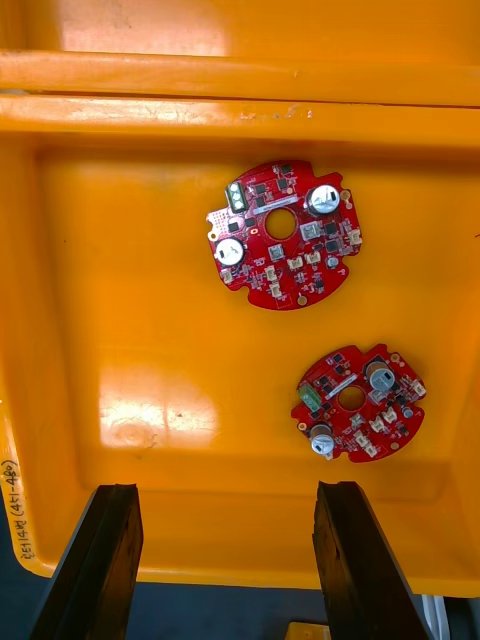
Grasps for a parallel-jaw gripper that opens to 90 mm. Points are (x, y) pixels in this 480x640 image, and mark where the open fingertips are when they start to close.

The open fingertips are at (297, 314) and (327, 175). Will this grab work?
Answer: Yes

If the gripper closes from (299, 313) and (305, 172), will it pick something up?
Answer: Yes

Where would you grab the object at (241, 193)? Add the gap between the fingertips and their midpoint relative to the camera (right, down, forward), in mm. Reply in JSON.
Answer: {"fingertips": [[291, 313], [307, 172]], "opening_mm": 90, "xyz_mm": [44, -40, 250]}

